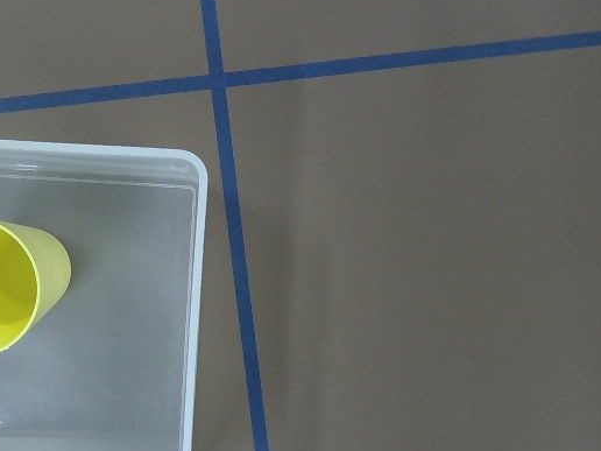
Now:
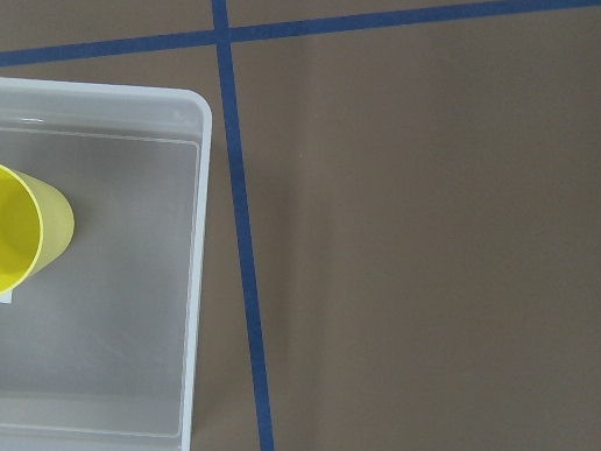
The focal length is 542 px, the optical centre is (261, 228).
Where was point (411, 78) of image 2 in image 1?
[407, 121]
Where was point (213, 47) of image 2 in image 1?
[209, 92]
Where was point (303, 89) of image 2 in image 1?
[299, 132]
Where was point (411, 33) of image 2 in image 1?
[407, 75]
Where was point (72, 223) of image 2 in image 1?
[69, 268]
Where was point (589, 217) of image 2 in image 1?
[587, 257]
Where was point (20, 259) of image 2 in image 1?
[18, 307]
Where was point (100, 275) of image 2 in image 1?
[98, 320]
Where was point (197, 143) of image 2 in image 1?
[193, 189]
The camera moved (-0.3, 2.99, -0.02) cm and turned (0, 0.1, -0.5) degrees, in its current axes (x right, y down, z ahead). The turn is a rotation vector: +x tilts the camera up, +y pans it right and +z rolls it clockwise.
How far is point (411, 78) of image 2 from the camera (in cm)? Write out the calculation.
Same point in image 1: (407, 121)
Lens distortion: small
Corrected for the turn = (407, 121) rotated by (0, -0.1, 0.5) degrees = (407, 122)
Parallax in y = 122 − 78 = 44 px
Pixels from centre = 122 − 228 = -106 px
Depth = (focal length × move down − pixels from centre × move ahead) / parallax = (542 × 2.99 − (-106) × (-0.02)) / 44 = (1620.58 − 2.12) / 44 = 1618.46 / 44 = 36.8 cm
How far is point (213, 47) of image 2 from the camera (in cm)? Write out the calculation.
Same point in image 1: (209, 92)
Lens distortion: small
Corrected for the turn = (209, 92) rotated by (0, -0.1, 0.5) degrees = (209, 92)
Parallax in y = 92 − 47 = 45 px
Pixels from centre = 92 − 228 = -136 px
Depth = (focal length × move down − pixels from centre × move ahead) / parallax = (542 × 2.99 − (-136) × (-0.02)) / 45 = (1620.58 − 2.72) / 45 = 1617.86 / 45 = 36.0 cm
